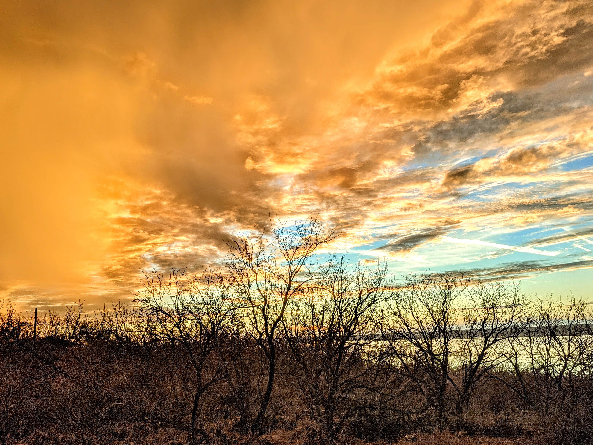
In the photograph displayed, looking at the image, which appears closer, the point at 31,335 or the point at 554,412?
the point at 554,412

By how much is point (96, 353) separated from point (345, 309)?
12.5m

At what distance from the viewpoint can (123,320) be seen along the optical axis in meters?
23.0

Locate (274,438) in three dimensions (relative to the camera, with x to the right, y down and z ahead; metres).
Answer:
(-0.58, 5.90, 12.65)

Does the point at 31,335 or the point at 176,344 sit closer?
the point at 176,344

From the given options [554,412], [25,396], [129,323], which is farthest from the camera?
[129,323]

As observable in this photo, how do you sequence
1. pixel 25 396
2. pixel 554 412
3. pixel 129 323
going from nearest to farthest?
pixel 554 412 < pixel 25 396 < pixel 129 323

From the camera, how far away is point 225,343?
50.0ft

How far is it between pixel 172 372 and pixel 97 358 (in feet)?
21.5

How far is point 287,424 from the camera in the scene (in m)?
14.0

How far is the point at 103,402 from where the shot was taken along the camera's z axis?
14.4 meters

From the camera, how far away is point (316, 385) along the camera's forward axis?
524 inches

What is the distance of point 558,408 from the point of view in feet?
45.3

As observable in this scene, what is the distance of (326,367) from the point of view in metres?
14.4

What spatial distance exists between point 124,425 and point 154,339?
2.33 metres

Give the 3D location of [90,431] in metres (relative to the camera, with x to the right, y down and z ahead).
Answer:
(-5.31, 5.45, 12.42)

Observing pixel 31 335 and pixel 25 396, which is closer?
pixel 25 396

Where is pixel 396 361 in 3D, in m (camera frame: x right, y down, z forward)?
(3.82, 5.30, 17.37)

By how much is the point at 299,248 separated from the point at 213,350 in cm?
448

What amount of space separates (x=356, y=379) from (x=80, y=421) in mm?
8692

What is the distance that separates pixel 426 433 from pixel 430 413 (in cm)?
109

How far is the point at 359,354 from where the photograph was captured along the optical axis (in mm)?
15370

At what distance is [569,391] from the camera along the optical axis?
16351mm
